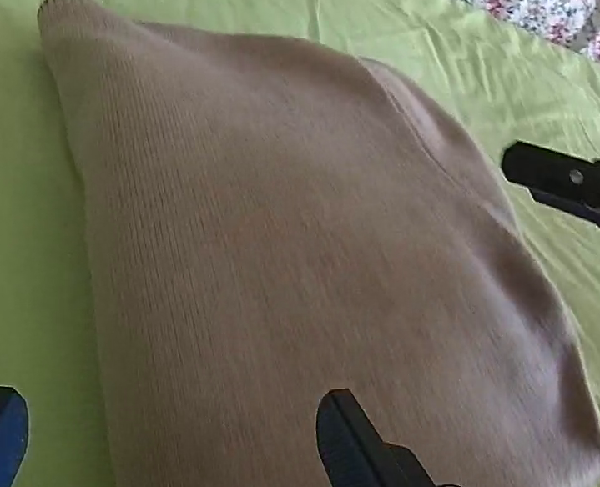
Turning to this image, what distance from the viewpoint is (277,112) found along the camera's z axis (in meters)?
0.238

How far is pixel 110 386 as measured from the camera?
14.1 centimetres

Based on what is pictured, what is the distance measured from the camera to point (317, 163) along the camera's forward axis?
0.715 feet

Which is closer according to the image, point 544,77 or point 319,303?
point 319,303

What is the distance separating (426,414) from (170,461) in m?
0.094

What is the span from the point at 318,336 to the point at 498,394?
0.095m

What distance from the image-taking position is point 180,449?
130 millimetres

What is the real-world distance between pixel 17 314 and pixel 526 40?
0.723 metres

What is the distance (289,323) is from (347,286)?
1.16 inches

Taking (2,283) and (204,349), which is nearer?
(204,349)

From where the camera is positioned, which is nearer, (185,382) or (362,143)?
(185,382)

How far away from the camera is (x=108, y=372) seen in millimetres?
143

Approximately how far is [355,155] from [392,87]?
8.8 centimetres

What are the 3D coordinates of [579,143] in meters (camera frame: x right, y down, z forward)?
(0.331, -0.114, 0.530)

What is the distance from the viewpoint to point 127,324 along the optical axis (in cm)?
14.5

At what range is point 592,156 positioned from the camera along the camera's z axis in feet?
1.720

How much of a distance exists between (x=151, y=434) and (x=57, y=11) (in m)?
0.248

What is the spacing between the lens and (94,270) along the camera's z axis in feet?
0.520

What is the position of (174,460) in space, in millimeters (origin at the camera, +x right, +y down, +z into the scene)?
(-32, 59, 128)

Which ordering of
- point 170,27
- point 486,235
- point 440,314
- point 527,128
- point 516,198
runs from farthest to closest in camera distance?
point 527,128 > point 516,198 > point 170,27 > point 486,235 > point 440,314

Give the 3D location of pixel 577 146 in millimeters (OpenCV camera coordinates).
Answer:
(324, -109, 523)

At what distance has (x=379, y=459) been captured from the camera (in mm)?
87

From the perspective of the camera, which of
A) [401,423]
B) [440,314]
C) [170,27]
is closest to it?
[401,423]
